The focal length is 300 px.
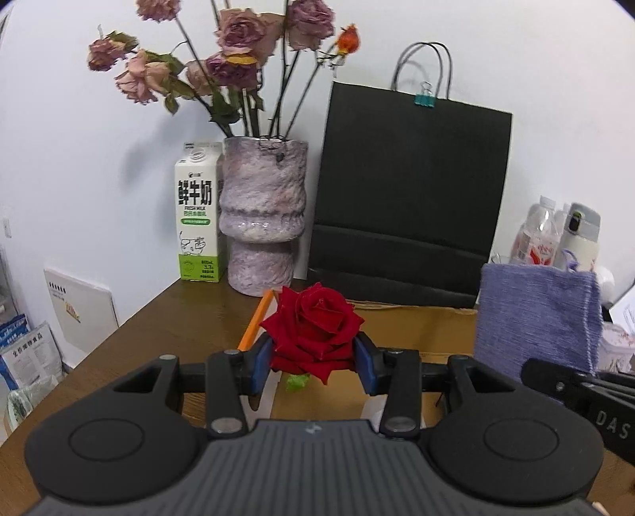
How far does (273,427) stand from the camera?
2.30 inches

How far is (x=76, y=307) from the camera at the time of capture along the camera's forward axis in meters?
0.757

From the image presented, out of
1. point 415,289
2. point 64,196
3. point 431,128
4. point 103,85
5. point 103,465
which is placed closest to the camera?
point 103,465

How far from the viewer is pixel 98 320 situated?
2.456 feet

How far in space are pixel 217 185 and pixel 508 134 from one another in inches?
16.77

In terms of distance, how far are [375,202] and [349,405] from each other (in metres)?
0.254

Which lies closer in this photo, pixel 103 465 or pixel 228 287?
pixel 103 465

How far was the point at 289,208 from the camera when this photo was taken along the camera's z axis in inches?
16.17

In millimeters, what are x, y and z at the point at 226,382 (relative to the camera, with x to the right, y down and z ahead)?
(-26, 35, 81)

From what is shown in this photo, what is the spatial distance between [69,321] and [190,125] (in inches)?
34.71

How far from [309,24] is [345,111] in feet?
0.428

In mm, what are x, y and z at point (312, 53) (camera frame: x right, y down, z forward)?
(-5, -356, 405)

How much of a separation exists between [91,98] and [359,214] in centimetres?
72.4

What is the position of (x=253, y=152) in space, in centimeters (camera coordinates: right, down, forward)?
(-8.1, -15.0, 36.6)

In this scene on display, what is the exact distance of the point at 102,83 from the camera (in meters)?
0.476

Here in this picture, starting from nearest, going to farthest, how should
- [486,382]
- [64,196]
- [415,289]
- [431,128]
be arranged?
[486,382] < [431,128] < [415,289] < [64,196]

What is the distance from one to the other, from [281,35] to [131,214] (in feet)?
1.734

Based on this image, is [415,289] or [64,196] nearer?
[415,289]

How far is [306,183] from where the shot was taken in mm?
467

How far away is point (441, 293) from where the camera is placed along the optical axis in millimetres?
402

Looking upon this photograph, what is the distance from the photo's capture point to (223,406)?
67 millimetres

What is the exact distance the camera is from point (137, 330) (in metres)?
0.344
